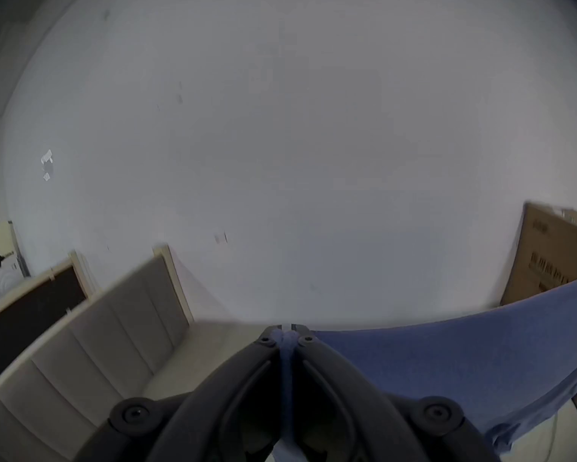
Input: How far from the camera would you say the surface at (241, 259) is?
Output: 30.3 inches
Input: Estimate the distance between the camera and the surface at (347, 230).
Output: 26.8 inches
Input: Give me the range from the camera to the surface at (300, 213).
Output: 27.1 inches
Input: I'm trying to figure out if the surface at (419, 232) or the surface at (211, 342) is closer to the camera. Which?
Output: The surface at (419, 232)
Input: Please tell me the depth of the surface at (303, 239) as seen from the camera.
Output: 28.0 inches
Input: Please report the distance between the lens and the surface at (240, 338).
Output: 29.9 inches
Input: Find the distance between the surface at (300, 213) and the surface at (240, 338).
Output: 21.0 inches
